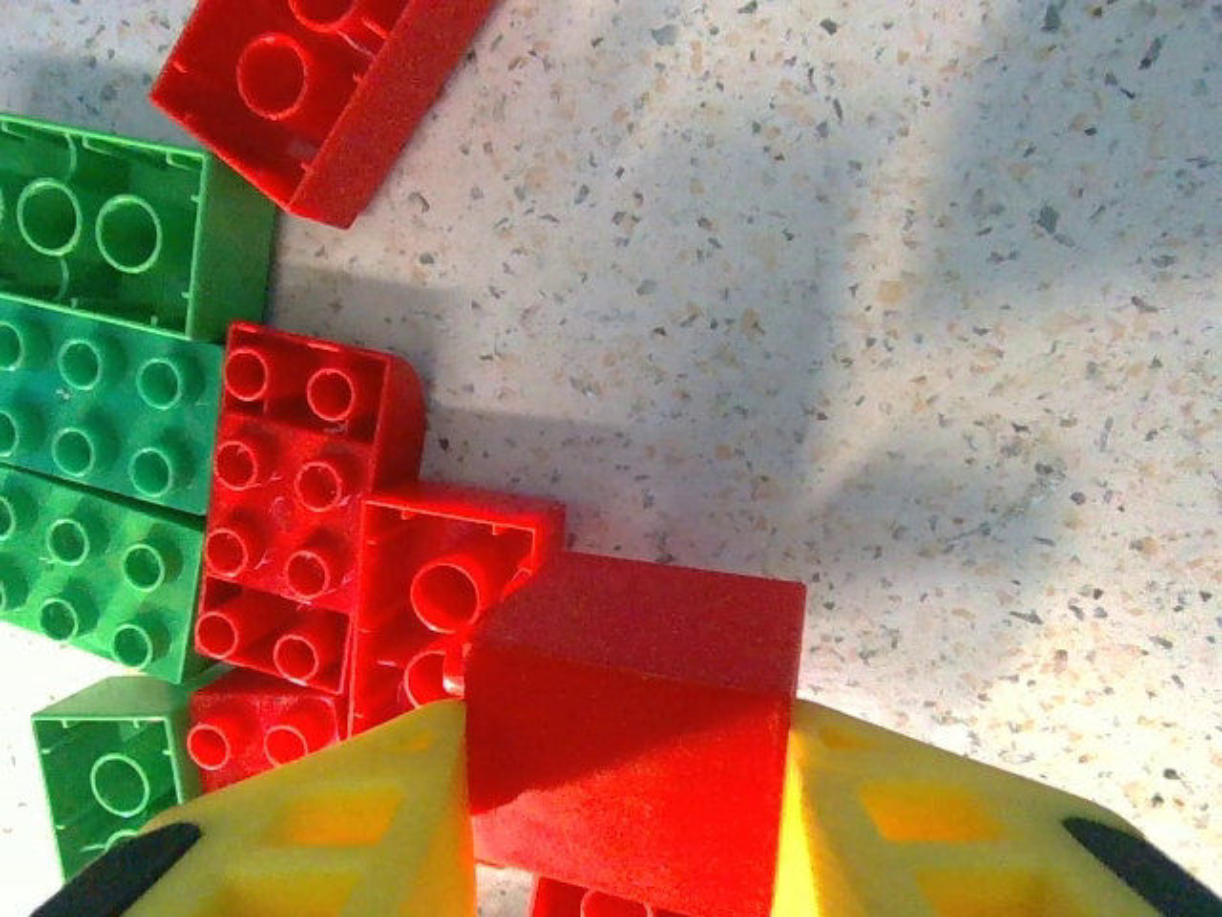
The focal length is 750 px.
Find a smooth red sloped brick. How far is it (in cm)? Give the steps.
Position in the image: (631, 682)
Edge pixels: (468, 715), (783, 752)
Apparent span = √((783 - 468)² + (752 - 715)²) = 317 px
True span ≈ 3.6 cm
Depth = focal length · true span / apparent span = 750 · 3.6 / 317 = 8.5 cm
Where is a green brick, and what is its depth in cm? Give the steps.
Position in the image: (138, 234)
Edge pixels: (112, 320), (145, 142)
Apparent span = √((145 - 112)² + (320 - 142)²) = 181 px
True span ≈ 3.1 cm
Depth = focal length · true span / apparent span = 750 · 3.1 / 181 = 12.8 cm
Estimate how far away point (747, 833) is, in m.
0.08
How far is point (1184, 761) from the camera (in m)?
0.13
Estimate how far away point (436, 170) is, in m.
0.14
